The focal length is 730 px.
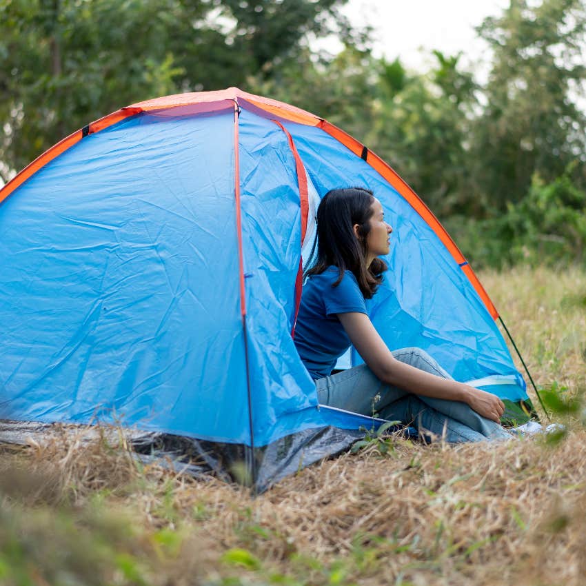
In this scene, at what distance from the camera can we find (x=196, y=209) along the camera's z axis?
267 cm

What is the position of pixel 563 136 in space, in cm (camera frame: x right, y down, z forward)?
(401, -231, 1087)

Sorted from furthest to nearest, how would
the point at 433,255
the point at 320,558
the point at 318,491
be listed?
the point at 433,255 → the point at 318,491 → the point at 320,558

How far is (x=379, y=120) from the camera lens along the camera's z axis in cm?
1510

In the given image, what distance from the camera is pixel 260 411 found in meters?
2.28

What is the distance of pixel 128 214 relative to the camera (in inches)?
109

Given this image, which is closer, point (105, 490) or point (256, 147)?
point (105, 490)

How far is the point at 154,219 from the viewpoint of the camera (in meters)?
2.72

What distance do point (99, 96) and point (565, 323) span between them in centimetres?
603

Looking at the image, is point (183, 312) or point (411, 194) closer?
point (183, 312)

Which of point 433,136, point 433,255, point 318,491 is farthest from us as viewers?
point 433,136

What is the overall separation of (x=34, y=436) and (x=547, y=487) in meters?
1.62

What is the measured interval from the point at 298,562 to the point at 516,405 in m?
1.67

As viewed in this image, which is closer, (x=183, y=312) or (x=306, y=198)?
(x=183, y=312)

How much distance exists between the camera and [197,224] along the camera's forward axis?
104 inches

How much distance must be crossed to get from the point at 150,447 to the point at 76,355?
1.63ft

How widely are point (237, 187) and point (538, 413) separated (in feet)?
5.66

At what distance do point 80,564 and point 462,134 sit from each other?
41.4 ft

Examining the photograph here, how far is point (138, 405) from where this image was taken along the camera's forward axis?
2424 millimetres

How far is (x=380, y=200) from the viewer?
3.44 m

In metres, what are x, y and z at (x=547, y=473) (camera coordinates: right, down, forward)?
(0.74, 0.52, 2.12)

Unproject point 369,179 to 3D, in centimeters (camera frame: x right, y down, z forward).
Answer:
(36, -53, 343)

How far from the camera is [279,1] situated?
12805 millimetres
